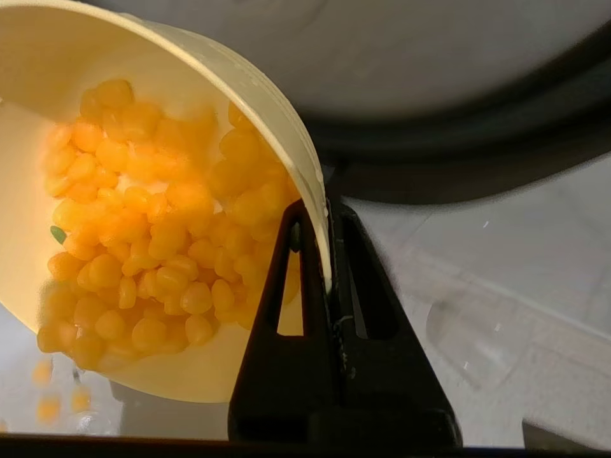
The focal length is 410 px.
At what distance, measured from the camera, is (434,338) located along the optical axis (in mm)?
428

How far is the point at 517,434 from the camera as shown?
0.403 meters

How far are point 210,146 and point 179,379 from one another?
0.088 metres

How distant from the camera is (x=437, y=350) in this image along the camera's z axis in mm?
422

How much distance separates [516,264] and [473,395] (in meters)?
0.136

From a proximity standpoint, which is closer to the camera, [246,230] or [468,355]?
[246,230]

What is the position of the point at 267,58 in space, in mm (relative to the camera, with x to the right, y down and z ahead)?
(-26, -116, 279)

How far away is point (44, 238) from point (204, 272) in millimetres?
68

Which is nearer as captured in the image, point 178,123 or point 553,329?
point 178,123

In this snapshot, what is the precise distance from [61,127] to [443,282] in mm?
365

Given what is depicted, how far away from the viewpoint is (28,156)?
14.5cm

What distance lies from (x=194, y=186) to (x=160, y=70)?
40 millimetres

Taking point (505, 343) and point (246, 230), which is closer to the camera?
point (246, 230)

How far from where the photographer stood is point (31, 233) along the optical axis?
15.4cm

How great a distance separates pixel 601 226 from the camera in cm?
33.7

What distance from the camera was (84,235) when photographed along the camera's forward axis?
0.152 m

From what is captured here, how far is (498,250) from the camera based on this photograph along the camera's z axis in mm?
374

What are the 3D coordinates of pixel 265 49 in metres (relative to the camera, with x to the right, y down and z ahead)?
(-0.027, -0.121, 0.276)

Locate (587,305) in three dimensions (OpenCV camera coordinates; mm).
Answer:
(268, 73, 404)

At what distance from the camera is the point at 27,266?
15.4 centimetres

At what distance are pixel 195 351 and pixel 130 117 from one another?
3.52 inches
